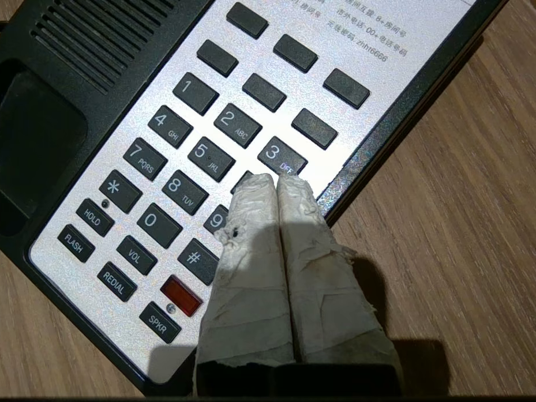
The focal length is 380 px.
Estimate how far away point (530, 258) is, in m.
0.155
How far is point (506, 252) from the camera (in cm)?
15.6
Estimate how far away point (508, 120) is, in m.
0.163
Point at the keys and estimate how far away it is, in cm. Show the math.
Pixel: (212, 158)
Opposite edges: (195, 146), (227, 171)
Span in the image = √((227 - 195)² + (171 - 146)²) = 41 px
Real span ≈ 1.5 cm
Depth = focal length × real span / span in the image = 380 × 1.5 / 41 = 13.9 cm
